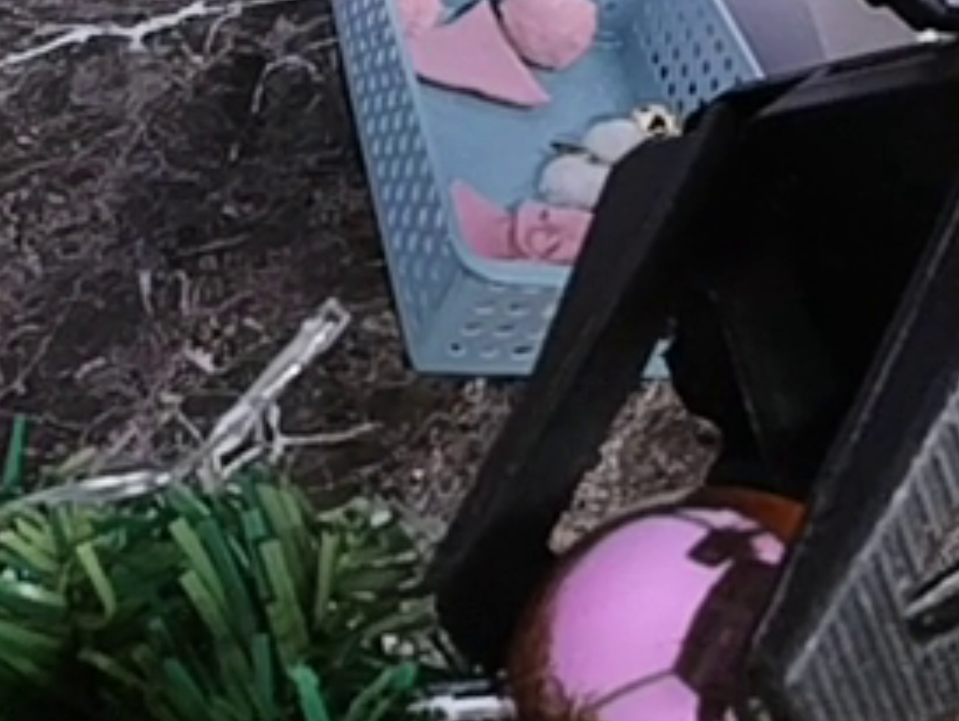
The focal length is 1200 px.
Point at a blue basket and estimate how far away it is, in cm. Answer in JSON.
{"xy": [673, 50], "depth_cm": 69.8}
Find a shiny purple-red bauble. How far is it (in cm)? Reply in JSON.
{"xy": [628, 652], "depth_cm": 11.8}
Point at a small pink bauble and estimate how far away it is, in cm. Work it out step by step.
Pixel: (551, 15)
Edge pixels: (505, 24), (596, 24)
Span in the image = 596 - 505 = 91 px
Physical span: about 5.3 cm
Depth = focal length * physical span / span in the image = 1200 * 5.3 / 91 = 69.9 cm
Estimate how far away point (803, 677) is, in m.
0.10
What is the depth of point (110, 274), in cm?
49.1
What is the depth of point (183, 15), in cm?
62.2
